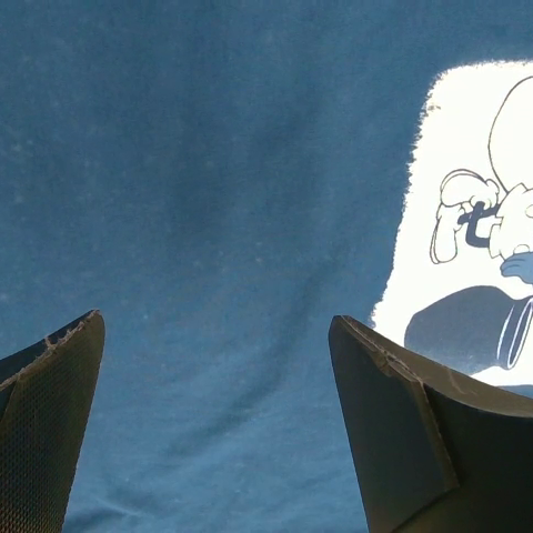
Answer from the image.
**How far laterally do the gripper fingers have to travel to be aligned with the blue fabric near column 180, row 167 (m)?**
0.019 meters to the left

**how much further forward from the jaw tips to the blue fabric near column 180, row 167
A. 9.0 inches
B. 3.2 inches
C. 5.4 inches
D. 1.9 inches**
B.

